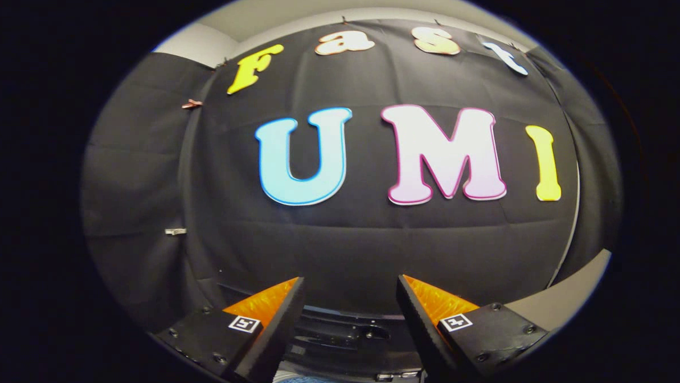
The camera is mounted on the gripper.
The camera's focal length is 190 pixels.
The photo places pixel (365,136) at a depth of 50.8 centimetres.
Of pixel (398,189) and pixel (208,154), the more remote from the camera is pixel (208,154).
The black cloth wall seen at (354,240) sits 51.0 centimetres from the camera.
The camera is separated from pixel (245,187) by 61.3 centimetres.
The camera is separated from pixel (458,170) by 43.8 centimetres.
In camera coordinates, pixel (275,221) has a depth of 57.7 centimetres.
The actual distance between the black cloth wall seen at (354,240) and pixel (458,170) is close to 37.4 centimetres.
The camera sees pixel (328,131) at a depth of 53.6 centimetres.
